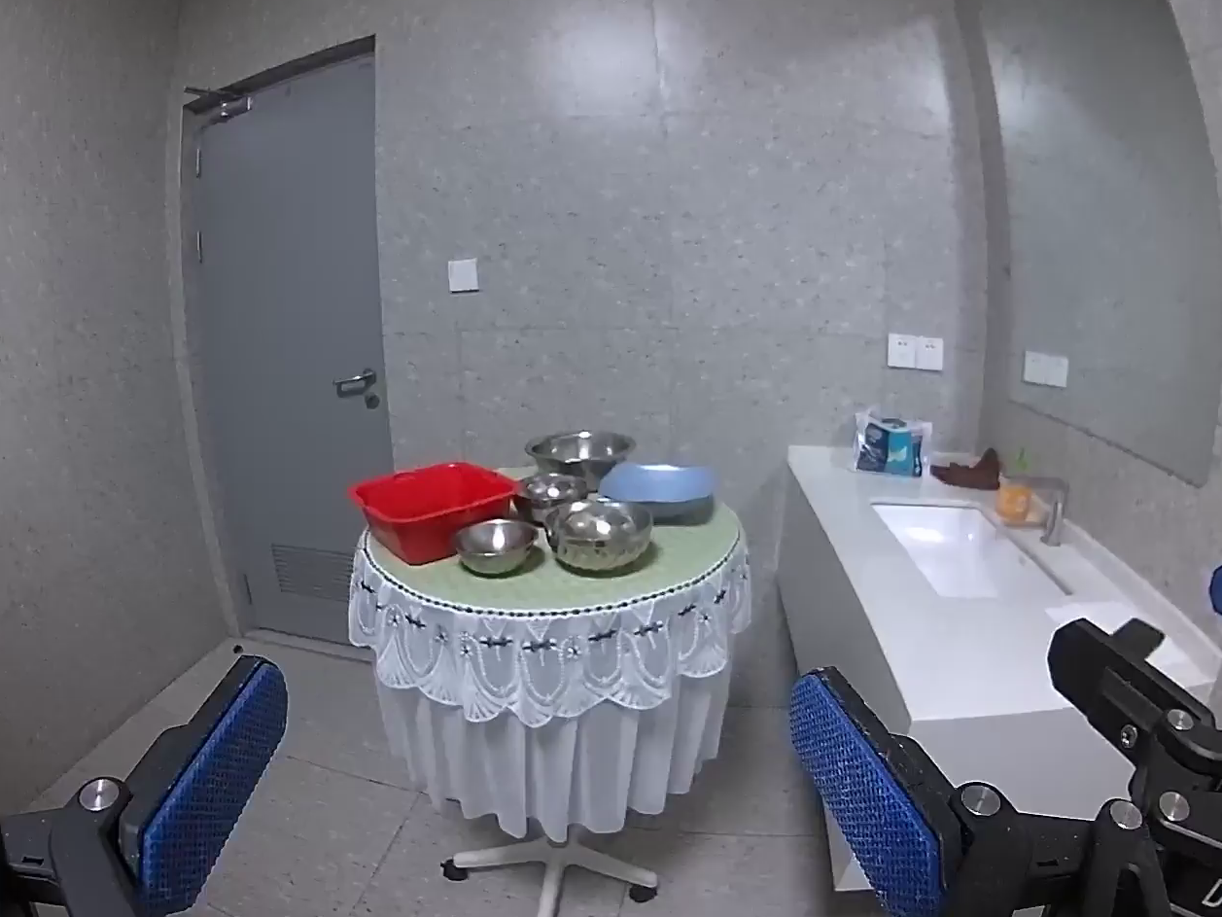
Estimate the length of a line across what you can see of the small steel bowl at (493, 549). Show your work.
Real size ≈ 13.1 cm
Edge pixels: (455, 546), (533, 546)
Apparent size = 533 - 455 = 78 px
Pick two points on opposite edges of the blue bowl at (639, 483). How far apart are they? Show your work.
Real size ≈ 23.4 cm
Edge pixels: (602, 481), (715, 486)
Apparent size = √((715 - 602)² + (486 - 481)²) = 113 px
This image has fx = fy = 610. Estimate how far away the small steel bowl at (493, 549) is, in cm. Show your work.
Distance = focal length · real size / apparent size = 610 · 13.1 / 78 = 102.4 cm
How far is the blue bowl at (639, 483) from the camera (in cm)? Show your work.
Distance = focal length · real size / apparent size = 610 · 23.4 / 113 = 126.3 cm
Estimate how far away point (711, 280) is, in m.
1.819
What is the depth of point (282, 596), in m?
2.685
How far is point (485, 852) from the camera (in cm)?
152.3
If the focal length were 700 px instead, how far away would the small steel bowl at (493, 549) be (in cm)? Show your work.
Distance = focal length · real size / apparent size = 700 · 13.1 / 78 = 117.6 cm
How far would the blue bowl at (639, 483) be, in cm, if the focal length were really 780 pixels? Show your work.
Distance = focal length · real size / apparent size = 780 · 23.4 / 113 = 161.5 cm
